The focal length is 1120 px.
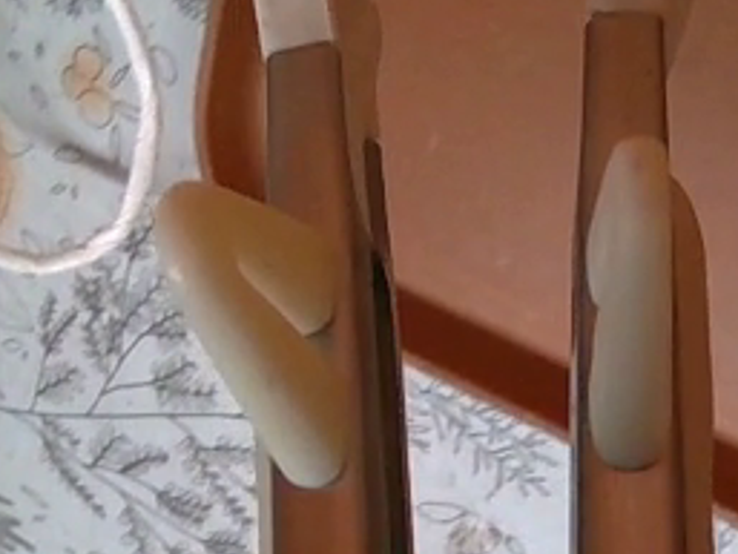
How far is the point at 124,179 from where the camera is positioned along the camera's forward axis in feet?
0.85

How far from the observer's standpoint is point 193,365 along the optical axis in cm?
26.0

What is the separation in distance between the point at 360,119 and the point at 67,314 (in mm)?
198

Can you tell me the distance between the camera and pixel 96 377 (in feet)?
0.91

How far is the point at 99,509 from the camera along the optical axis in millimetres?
288

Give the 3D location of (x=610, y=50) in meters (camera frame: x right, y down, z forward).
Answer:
(0.019, -0.018, 0.088)

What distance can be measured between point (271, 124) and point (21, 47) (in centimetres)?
19.0

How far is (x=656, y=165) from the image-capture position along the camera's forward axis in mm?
81

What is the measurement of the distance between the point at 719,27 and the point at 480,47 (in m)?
0.04

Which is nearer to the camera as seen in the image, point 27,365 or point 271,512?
point 271,512

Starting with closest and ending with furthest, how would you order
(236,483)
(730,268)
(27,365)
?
(730,268), (236,483), (27,365)

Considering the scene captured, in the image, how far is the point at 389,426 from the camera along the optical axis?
8.4 cm

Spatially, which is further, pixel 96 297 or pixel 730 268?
pixel 96 297

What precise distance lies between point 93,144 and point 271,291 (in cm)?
18.8

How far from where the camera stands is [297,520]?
8.1 cm

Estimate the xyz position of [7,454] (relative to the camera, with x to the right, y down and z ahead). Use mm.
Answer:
(-95, 47, 302)

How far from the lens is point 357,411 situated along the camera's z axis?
83 millimetres

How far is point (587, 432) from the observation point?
3.10 inches

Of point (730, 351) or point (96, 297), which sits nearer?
point (730, 351)

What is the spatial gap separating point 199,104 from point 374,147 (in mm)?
137

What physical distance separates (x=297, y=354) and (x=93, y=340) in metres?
0.20

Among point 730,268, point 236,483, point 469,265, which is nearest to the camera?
point 730,268

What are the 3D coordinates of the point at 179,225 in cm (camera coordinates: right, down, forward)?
(-1.4, -0.4, 8.4)
